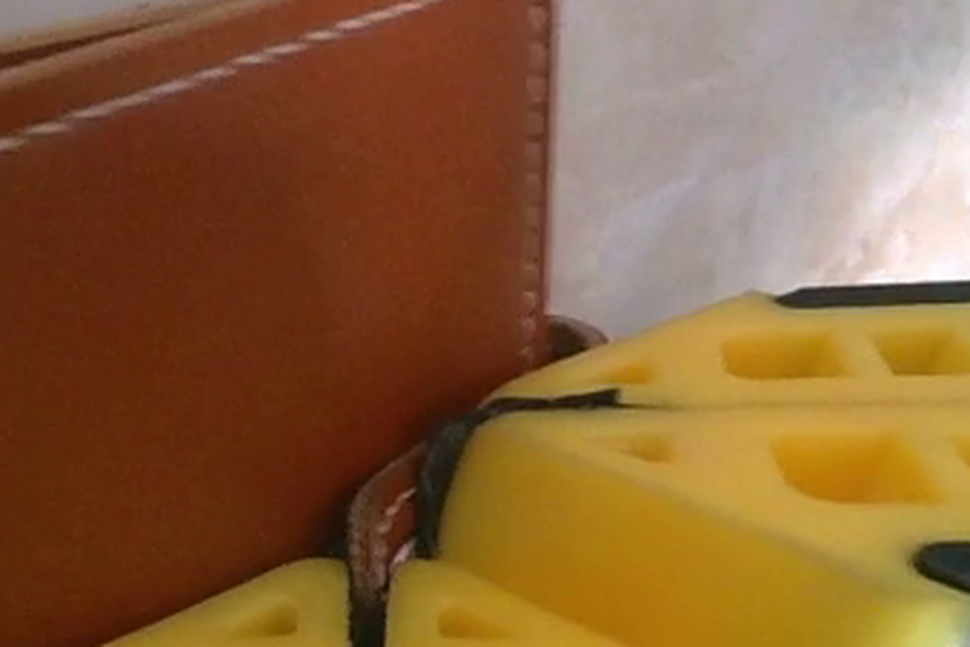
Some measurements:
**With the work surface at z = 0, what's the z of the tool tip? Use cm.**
1.8cm

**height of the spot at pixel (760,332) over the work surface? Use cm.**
2.9cm

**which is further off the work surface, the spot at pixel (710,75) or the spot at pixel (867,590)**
The spot at pixel (867,590)

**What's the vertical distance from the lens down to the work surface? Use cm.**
7.4cm

